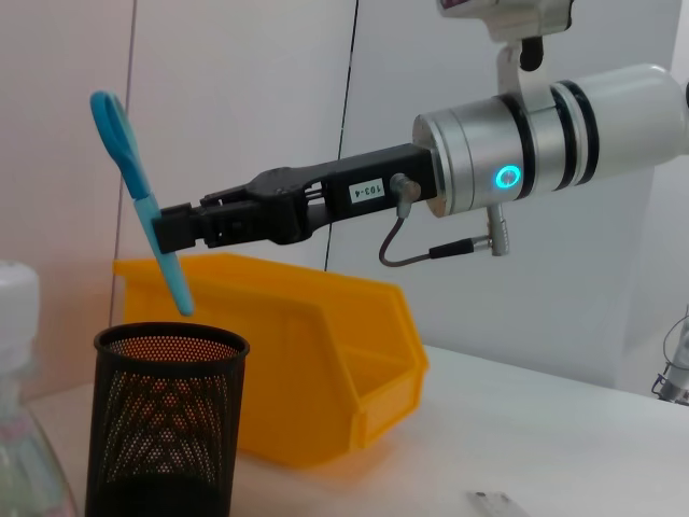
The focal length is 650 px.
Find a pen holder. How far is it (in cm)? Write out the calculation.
Position in the image: (168, 377)
Edges: (92, 417), (238, 425)
Apparent size = sqrt((238 - 92)^2 + (425 - 417)^2) = 146 px
True size ≈ 7.5 cm
Depth = focal length * true size / apparent size = 650 * 7.5 / 146 = 33.4 cm
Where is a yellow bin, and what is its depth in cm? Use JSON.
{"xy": [338, 363], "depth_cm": 42.1}
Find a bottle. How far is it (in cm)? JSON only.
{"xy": [34, 490], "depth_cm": 13.2}
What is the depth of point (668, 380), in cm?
186.7
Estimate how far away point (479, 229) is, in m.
0.85
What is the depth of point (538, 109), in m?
0.36
